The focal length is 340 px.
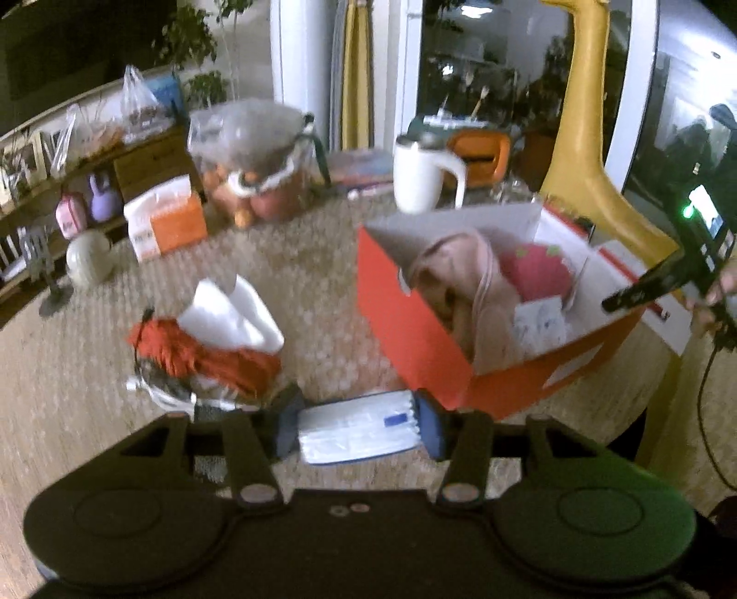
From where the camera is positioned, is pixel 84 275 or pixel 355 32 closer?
pixel 84 275

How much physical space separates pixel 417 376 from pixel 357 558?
25.8 centimetres

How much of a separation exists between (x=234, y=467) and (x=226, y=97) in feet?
6.404

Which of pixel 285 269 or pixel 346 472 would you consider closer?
pixel 346 472

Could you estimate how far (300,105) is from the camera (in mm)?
1525

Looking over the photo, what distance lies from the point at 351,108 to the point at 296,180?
1.311m

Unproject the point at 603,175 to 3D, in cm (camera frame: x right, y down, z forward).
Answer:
(76.9, -44.6, 82.9)

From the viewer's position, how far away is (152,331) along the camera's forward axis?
1.064ft

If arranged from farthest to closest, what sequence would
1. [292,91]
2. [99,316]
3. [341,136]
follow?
[341,136]
[292,91]
[99,316]

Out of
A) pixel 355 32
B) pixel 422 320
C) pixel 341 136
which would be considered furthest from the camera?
pixel 341 136

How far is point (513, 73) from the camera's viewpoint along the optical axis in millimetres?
2525

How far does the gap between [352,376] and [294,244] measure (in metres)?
0.261

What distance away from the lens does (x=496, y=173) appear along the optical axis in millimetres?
669

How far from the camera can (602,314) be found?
34.4 centimetres

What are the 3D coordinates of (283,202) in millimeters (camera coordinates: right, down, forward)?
(-132, -189, 543)

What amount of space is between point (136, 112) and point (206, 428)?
5.834ft

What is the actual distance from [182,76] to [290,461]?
1.937 meters

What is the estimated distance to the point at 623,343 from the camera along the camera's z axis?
14.84 inches

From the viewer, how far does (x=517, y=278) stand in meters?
0.376

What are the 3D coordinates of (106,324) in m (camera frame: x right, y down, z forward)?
(-0.358, 0.012, 0.385)

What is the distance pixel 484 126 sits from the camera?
0.585m

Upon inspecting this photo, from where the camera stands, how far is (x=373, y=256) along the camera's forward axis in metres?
0.327

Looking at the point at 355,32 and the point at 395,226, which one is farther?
the point at 355,32
